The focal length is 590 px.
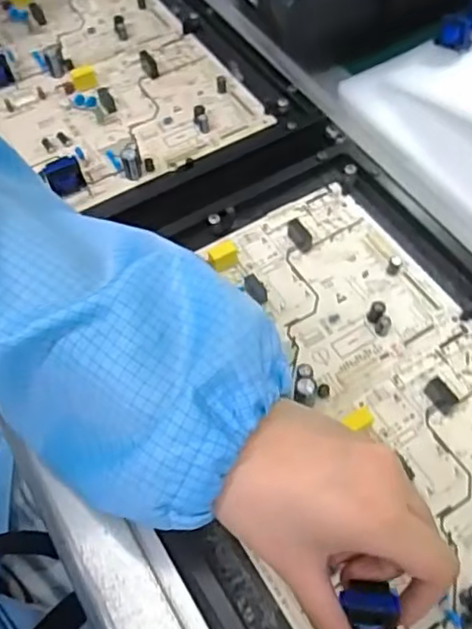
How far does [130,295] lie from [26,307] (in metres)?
0.04

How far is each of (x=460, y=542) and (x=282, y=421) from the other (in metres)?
0.14

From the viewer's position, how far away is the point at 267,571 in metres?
0.30

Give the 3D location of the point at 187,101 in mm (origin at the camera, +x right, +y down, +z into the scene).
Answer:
(-40, -176, 501)

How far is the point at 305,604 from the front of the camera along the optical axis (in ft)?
0.82

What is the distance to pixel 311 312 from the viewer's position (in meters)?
0.39

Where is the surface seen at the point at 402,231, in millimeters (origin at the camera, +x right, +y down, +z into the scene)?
(120, -59, 425)

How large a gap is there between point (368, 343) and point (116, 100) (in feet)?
0.98

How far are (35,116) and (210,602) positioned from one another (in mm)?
401

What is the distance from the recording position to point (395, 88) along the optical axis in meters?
0.46

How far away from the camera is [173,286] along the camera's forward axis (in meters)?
0.27

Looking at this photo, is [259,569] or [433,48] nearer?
[259,569]

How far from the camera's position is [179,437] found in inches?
8.93

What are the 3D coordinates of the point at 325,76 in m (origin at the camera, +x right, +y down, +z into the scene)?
(0.074, -0.194, 0.489)

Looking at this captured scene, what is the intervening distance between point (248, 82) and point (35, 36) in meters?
0.21

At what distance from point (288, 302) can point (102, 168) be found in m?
0.19

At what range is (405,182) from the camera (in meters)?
0.44

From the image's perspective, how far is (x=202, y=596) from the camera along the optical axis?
0.29 metres

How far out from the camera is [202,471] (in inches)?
8.97
